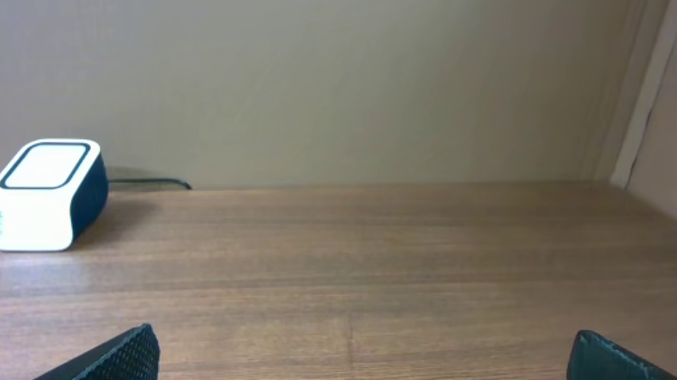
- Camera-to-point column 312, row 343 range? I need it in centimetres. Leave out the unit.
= 35.6
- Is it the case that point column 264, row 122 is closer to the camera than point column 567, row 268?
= No.
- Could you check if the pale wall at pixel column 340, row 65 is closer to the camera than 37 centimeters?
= No.
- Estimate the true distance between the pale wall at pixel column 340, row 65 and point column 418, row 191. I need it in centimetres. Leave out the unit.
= 22.0
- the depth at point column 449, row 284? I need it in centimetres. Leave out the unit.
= 43.4
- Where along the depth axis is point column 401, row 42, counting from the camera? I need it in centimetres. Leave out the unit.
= 58.1
